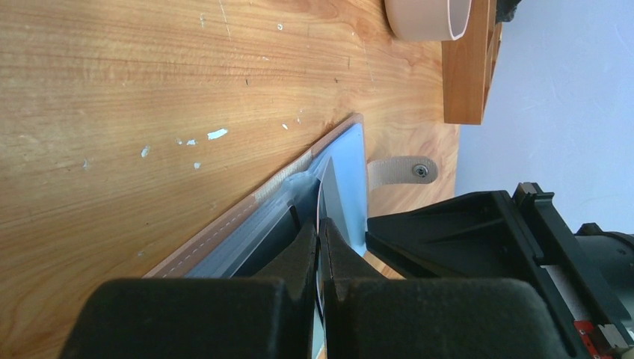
How far does the spot at [459, 146] lie from the point of view of this shot? I need it in m. Tell me briefly.
=> Roughly 0.669m from the viewpoint.
depth of the spot at [567, 283]
I need it in m. Tell me briefly.
=> Around 0.151m.
Which one is less deep in the scene, the spot at [57, 194] or the spot at [323, 164]? Tell me briefly.
=> the spot at [57, 194]
Please estimate how far the spot at [567, 283] lies from the spot at [323, 164]. I need it in m. Tell me briefly.
=> ~0.130m
Identify the one closer to the camera: the spot at [260, 49] or the spot at [460, 202]. Answer in a sentence.
=> That would be the spot at [260, 49].
Report the depth value at the spot at [159, 81]. I need it in m. Answer in a sentence.
=> It's about 0.090m away.
What distance is there between the spot at [460, 202] and the spot at [260, 49]? I need it in m. Answer in a sentence.
=> My estimate is 0.147m.
